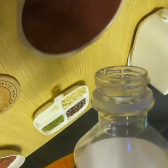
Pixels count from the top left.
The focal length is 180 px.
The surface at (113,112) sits 9.0 cm from the camera.
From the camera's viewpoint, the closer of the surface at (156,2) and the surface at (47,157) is the surface at (156,2).
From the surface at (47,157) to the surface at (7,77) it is 48.3 cm.
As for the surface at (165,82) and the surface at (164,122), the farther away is the surface at (164,122).
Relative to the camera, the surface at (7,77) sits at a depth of 23.2 cm.
